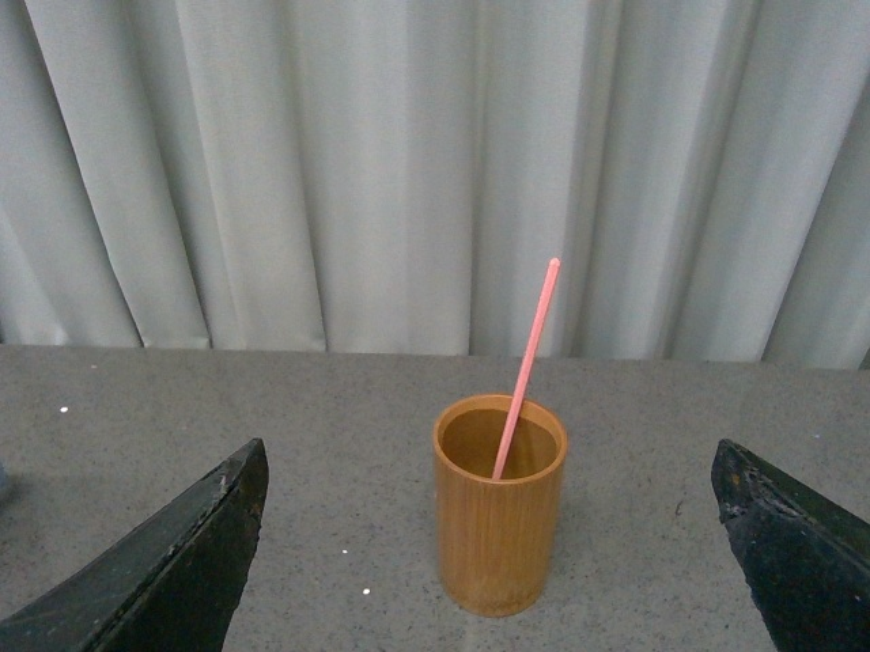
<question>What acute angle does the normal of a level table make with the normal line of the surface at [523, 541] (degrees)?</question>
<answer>90</answer>
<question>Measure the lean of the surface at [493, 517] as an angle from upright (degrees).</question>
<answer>1</answer>
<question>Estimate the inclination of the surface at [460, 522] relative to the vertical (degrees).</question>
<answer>0</answer>
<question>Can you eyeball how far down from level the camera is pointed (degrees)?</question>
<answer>30</answer>
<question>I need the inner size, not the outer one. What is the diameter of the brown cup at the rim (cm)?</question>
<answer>7.3</answer>
